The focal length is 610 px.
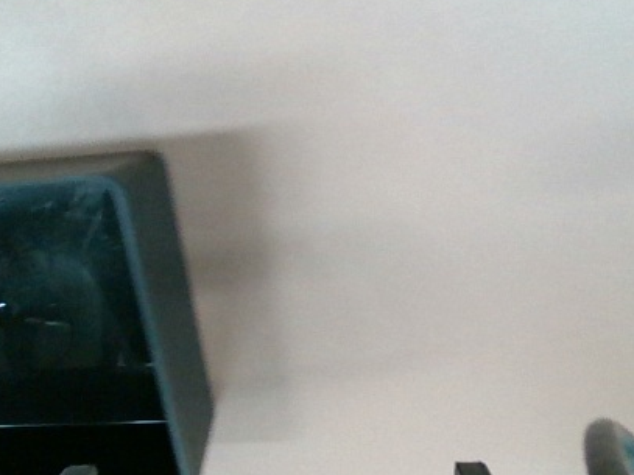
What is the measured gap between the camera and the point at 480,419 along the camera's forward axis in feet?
1.51

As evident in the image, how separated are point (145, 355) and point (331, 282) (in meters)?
0.15

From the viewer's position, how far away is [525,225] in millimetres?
403

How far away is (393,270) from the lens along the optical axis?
423mm

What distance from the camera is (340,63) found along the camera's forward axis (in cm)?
37.7

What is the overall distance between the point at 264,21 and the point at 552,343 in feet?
0.97

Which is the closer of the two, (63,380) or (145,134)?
(145,134)

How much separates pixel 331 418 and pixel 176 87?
27.2 cm

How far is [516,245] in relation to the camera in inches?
16.08

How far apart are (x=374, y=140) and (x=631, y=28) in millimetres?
164

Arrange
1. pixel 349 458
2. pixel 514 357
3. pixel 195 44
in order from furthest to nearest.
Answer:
pixel 349 458 → pixel 514 357 → pixel 195 44

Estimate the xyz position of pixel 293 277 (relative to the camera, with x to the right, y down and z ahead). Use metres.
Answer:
(-0.017, 0.029, 0.431)

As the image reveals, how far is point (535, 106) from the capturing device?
0.38m

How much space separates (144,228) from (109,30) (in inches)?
5.38

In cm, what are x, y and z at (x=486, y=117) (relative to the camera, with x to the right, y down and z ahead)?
(10.7, -7.5, 38.1)

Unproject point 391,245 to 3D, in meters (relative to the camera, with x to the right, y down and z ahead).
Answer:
(0.051, 0.006, 0.416)

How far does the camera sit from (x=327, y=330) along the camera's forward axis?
44.4cm

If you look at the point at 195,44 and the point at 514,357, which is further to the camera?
the point at 514,357

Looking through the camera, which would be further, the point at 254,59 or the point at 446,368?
the point at 446,368

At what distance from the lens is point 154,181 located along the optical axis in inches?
15.01

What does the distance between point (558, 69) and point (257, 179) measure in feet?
0.66

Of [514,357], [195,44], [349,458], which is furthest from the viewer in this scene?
[349,458]

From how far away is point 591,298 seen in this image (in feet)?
1.37
